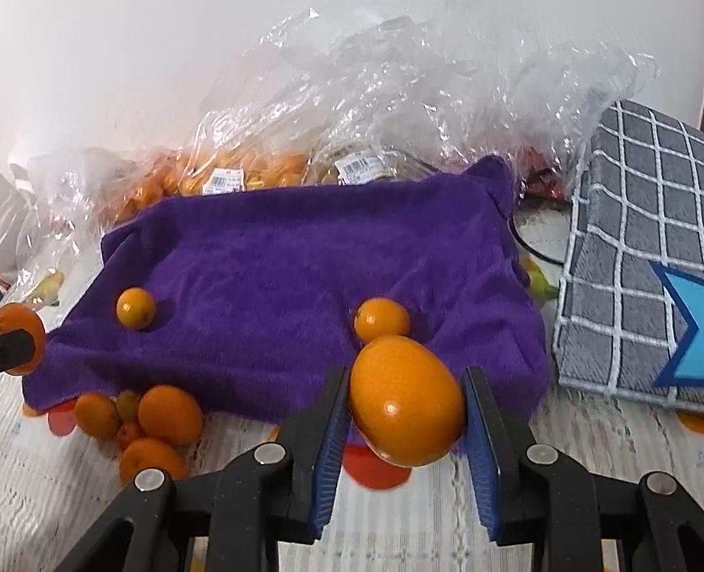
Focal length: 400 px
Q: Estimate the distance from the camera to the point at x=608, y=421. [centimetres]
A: 18.4
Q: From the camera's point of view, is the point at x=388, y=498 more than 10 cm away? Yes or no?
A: yes
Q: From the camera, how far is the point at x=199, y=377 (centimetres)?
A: 21.7
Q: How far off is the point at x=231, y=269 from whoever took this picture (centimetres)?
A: 33.9
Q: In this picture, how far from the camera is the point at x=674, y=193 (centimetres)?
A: 25.7
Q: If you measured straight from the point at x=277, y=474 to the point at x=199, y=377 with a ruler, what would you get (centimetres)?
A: 16.2
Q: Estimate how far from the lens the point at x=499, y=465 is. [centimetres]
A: 7.1
